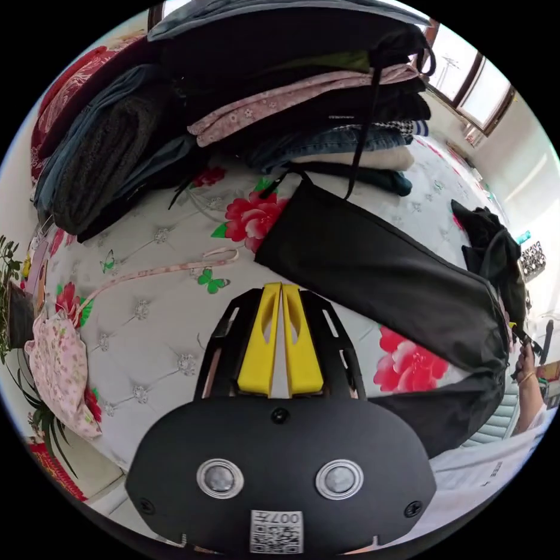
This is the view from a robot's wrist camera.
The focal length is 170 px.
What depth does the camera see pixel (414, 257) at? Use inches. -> 13.4
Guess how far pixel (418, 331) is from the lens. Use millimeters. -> 282
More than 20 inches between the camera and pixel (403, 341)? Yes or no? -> No
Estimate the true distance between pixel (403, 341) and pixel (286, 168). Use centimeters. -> 50.2
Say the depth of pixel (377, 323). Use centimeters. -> 28.9
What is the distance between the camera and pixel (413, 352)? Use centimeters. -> 27.0
